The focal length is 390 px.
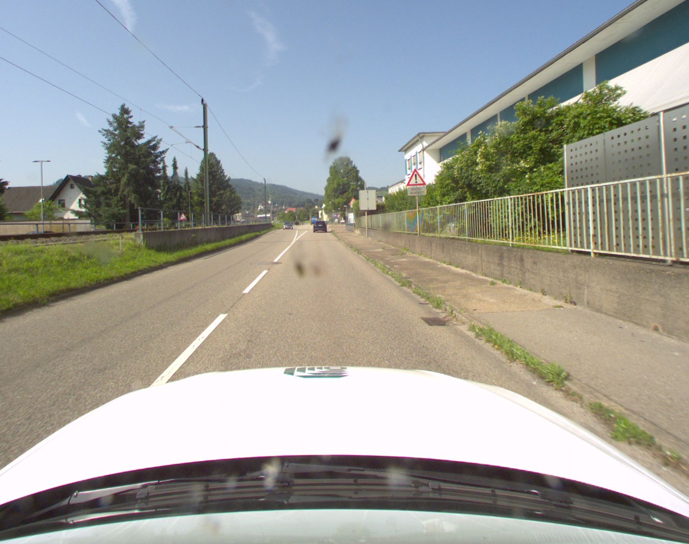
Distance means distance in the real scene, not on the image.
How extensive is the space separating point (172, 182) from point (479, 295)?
79.2 m

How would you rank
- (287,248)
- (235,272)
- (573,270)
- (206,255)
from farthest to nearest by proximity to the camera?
(287,248) → (206,255) → (235,272) → (573,270)

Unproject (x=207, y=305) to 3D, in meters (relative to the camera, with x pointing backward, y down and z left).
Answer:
(-7.24, 0.61, 2.61)

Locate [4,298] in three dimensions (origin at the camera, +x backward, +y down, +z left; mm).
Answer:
(-6407, 473, 6009)

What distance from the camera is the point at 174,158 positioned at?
74629 mm

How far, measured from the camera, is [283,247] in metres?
23.9

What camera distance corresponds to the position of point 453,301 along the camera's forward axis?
23.8ft

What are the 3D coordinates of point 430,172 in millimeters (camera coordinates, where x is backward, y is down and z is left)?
(-31936, -8228, -6975)

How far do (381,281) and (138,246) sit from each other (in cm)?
989

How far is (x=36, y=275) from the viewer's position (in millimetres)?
7972

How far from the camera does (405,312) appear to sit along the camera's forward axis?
22.3 feet

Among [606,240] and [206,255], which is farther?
[206,255]

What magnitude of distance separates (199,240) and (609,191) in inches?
821

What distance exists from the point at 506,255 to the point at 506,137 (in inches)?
154

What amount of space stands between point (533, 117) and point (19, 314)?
12422 millimetres

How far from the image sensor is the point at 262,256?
17.5 m

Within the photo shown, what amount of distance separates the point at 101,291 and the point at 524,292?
9231 mm

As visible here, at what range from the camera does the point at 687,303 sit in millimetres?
4710

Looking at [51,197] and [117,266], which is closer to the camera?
[117,266]

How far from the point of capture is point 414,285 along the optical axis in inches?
355

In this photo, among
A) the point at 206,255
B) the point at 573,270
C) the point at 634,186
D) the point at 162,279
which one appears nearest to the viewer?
the point at 634,186

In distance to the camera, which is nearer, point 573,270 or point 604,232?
point 604,232

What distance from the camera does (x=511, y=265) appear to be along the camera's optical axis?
28.1 ft
